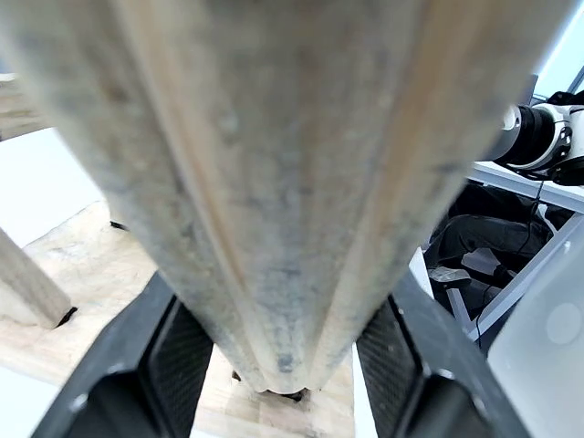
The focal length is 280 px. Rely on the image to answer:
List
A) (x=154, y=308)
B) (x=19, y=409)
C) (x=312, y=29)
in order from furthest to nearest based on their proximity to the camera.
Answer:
1. (x=19, y=409)
2. (x=154, y=308)
3. (x=312, y=29)

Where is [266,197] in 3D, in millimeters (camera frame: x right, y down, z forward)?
(-4, -5, 41)

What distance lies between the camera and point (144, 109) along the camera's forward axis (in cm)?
3.4

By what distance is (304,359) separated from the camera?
79 mm

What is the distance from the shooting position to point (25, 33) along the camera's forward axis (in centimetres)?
2.8

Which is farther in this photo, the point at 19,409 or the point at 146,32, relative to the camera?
the point at 19,409

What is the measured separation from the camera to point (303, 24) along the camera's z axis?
29 mm

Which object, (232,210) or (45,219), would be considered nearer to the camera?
(232,210)

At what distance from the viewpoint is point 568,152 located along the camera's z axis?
0.296 meters

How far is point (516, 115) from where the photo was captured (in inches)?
10.94

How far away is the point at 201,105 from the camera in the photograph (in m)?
0.033

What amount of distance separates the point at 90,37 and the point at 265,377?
0.096 metres

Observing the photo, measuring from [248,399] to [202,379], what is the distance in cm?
8.2

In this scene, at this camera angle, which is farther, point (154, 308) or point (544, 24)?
point (154, 308)

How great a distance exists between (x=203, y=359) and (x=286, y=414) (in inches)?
3.65

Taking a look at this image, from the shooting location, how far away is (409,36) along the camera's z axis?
3.0cm

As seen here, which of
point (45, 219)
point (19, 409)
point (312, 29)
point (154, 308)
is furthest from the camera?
point (45, 219)

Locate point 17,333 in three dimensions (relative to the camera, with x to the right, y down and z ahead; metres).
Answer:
(-0.169, 0.062, 0.167)

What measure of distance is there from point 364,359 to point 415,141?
5.7cm

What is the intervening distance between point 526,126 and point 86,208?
450 millimetres

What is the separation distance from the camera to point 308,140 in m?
0.036

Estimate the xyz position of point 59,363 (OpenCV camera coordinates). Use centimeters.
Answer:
(-13.6, 7.6, 16.1)

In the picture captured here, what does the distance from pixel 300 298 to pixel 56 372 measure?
18.1cm
